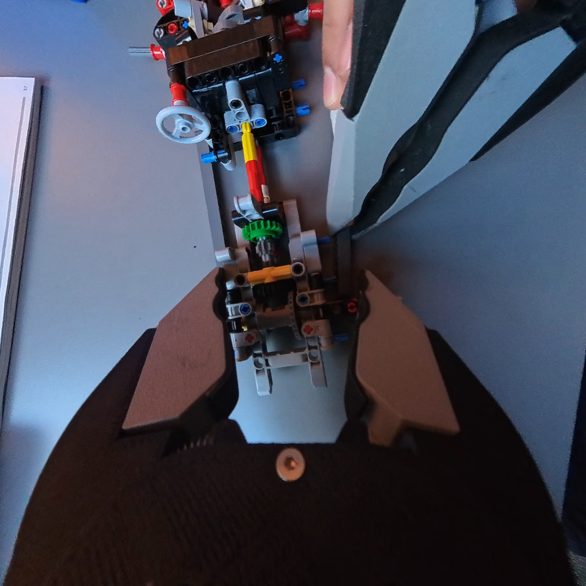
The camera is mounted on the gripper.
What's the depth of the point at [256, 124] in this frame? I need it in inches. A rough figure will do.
5 inches or so.

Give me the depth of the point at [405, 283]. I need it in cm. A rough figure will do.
15 centimeters.

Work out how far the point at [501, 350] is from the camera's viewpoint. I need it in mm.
About 145 millimeters.

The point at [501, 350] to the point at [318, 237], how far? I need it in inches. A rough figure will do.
5 inches

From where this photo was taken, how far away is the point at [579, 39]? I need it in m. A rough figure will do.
Estimated at 0.08 meters.

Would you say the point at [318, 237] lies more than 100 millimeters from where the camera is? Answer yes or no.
Yes

